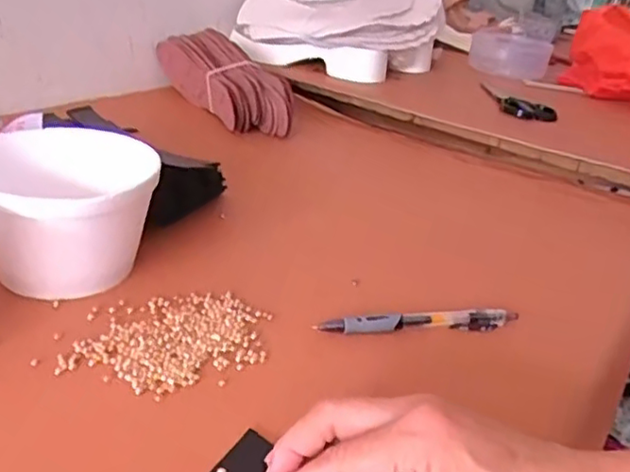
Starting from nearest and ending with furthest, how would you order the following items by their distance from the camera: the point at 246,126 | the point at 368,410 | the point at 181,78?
the point at 368,410 → the point at 246,126 → the point at 181,78

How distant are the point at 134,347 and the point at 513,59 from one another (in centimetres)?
79.3

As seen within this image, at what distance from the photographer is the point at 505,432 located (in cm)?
26.3

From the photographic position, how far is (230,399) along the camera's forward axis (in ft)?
1.130

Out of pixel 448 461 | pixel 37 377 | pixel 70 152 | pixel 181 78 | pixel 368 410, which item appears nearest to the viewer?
pixel 448 461

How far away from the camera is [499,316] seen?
43.3 centimetres

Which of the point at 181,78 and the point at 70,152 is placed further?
the point at 181,78

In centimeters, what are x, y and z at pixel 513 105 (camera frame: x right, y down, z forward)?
(23.4, -15.4, 75.0)

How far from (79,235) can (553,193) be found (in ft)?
1.615

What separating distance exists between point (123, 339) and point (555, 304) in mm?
529

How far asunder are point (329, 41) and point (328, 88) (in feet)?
0.207

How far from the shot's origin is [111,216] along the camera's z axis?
15.39 inches

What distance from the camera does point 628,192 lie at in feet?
2.123

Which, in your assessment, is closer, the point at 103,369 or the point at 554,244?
the point at 103,369

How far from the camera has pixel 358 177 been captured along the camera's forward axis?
765 mm

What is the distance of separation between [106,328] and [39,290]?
0.056 m

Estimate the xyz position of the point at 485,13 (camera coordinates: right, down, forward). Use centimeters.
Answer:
(29.7, -38.6, 110.7)

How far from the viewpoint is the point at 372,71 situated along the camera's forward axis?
860 millimetres

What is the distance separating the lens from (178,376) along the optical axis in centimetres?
35.7

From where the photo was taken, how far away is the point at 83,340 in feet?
1.236

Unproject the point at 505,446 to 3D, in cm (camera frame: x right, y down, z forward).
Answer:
(7.7, 8.6, 25.5)

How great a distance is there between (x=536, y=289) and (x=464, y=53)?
1.483ft

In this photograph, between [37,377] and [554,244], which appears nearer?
[37,377]
